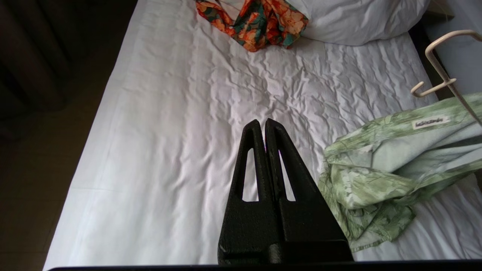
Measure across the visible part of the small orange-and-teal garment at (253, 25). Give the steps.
Physical size ~ 32.0 cm
Edge pixels: (214, 25), (305, 25)
Apparent size = 305 - 214 = 91 px
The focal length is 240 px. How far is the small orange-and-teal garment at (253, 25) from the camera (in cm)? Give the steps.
Depth = focal length * physical size / apparent size = 240 * 32.0 / 91 = 84.4 cm
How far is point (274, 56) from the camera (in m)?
0.864
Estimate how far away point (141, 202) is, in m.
0.541
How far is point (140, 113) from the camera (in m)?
0.643
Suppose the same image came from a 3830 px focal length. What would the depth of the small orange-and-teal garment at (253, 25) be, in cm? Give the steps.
Depth = focal length * physical size / apparent size = 3830 * 32.0 / 91 = 1346.8 cm
